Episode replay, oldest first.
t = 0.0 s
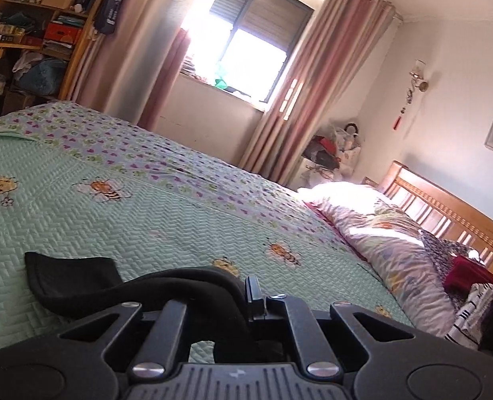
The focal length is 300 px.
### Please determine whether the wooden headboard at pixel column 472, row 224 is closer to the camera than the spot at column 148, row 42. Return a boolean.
true

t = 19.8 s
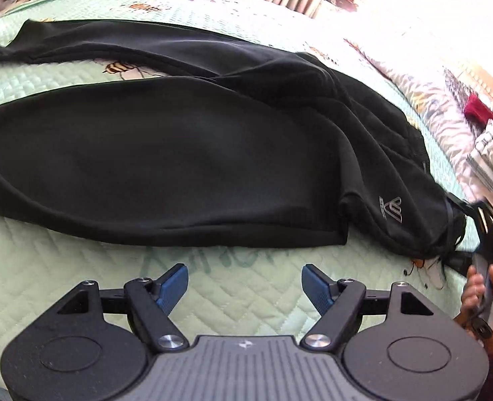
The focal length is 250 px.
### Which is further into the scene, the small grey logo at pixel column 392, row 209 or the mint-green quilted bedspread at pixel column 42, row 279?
the small grey logo

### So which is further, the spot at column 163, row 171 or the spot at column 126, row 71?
the spot at column 126, row 71

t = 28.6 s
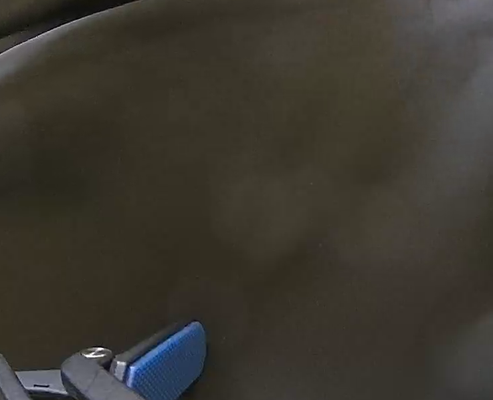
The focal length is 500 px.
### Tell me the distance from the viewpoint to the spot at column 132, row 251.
0.17 m

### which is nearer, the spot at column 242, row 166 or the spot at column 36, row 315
the spot at column 36, row 315

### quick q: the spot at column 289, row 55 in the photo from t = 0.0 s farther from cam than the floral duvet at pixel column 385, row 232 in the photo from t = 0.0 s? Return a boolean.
true

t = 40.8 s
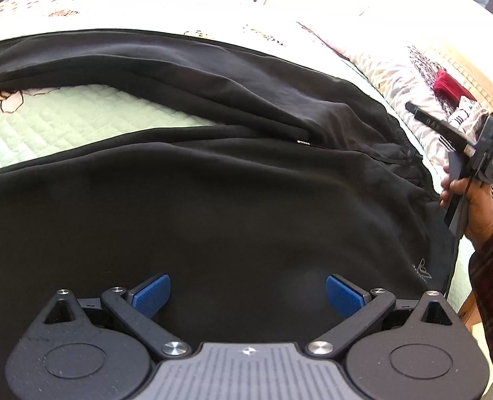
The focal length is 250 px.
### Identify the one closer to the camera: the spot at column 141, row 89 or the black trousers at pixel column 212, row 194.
the black trousers at pixel column 212, row 194

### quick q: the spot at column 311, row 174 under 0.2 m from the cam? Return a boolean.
false

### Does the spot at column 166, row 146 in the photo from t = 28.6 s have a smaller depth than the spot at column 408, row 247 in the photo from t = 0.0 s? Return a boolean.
true

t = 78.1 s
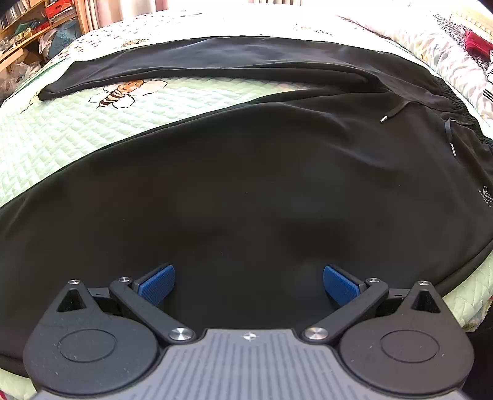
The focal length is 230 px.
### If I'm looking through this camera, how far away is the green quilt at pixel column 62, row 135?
0.22 m

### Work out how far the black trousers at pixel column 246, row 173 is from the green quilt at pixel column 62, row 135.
0.27 m

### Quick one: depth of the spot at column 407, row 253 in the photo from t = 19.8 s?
0.26 m

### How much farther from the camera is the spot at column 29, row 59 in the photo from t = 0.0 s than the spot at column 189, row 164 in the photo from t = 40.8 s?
1.35 m

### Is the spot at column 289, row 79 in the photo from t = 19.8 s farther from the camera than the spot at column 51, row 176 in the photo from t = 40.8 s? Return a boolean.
true

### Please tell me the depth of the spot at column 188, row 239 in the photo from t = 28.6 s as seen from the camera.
0.17 m

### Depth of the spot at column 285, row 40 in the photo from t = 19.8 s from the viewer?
0.63 m

